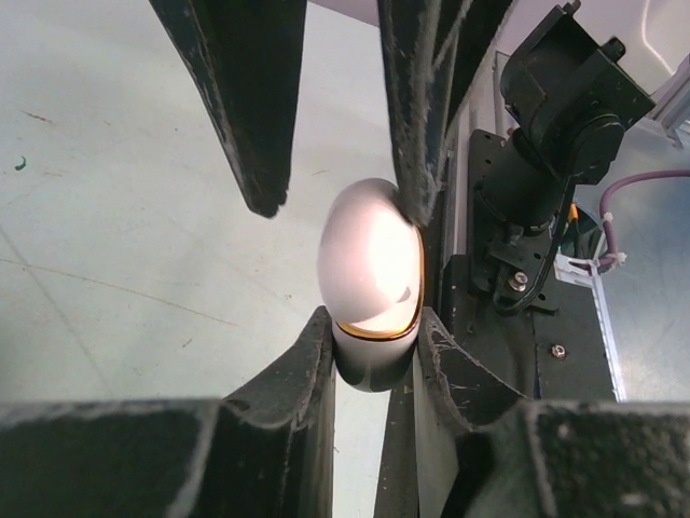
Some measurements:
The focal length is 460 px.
* **viewer distance to the case at (371, 270) (centimetres):** 11
* **line length the point at (395, 356) to the case at (371, 270) (centimetres):** 2
* **the point at (468, 187) distance from lens (centimetres):** 39
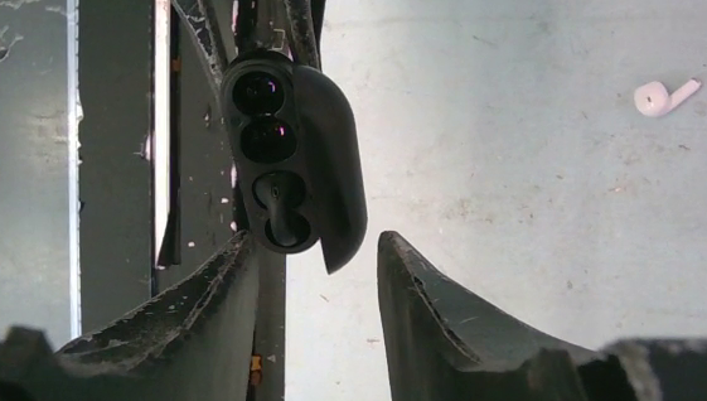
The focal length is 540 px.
* **viewer distance to the pale bench at (536, 254) (centimetres):** 31
* **line length the pale desk at (536, 191) to the black oval plastic charging case at (290, 158) (centimetres):** 20
* **the pale desk at (536, 191) distance from lens (centimetres):** 31
